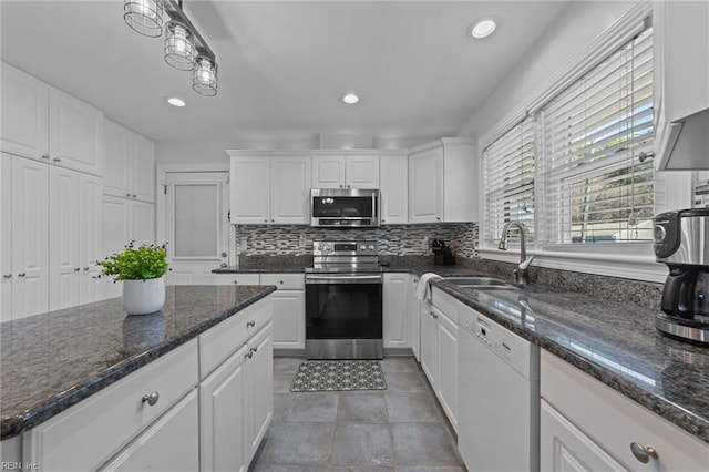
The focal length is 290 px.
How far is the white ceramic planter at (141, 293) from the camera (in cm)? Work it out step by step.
Edges: (122, 295), (165, 295)
Physical size ≈ 15.9 cm
Apparent size = 165 − 122 = 43 px
Depth = focal length × physical size ÷ apparent size = 290 × 15.9 ÷ 43 = 107.2 cm
